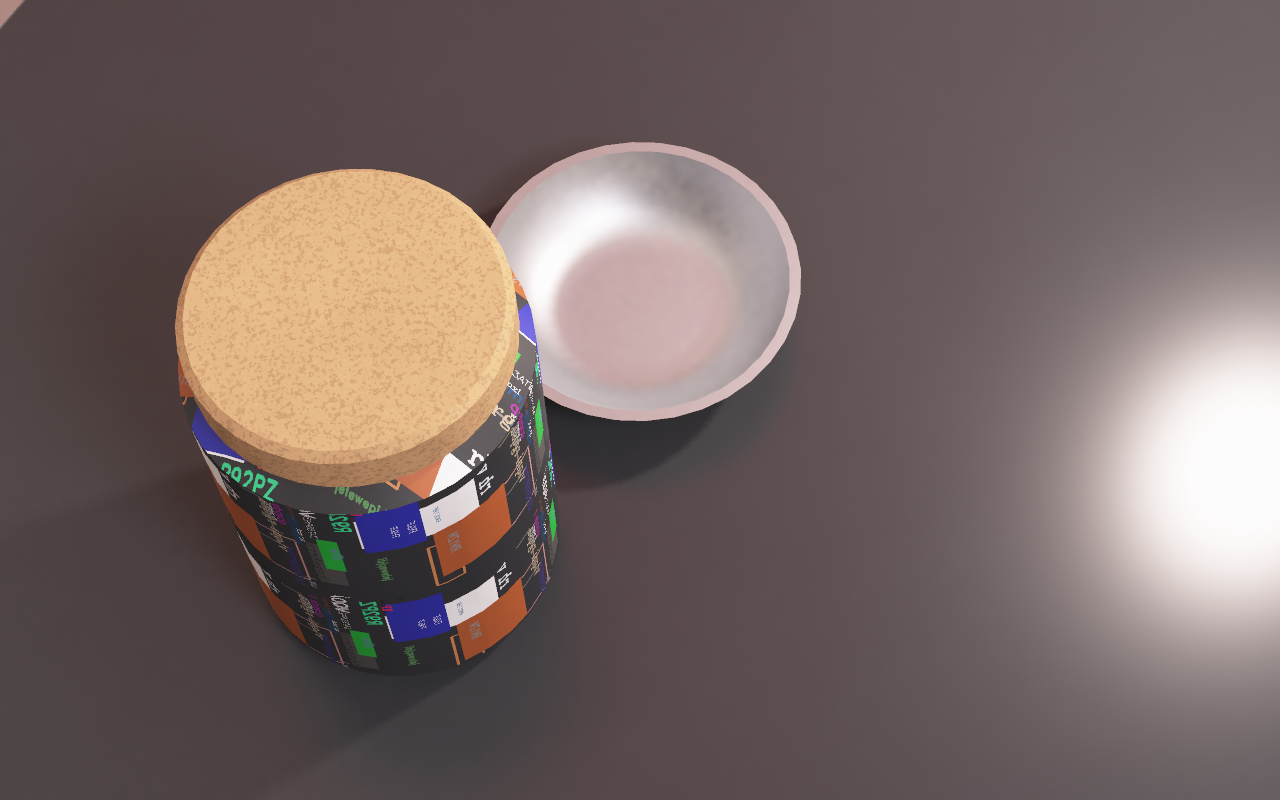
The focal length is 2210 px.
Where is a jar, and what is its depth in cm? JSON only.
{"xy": [373, 417], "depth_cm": 45.8}
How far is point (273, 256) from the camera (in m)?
0.48
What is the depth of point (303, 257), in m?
0.48
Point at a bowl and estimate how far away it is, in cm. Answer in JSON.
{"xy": [650, 278], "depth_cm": 60.9}
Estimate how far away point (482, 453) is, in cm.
47.5
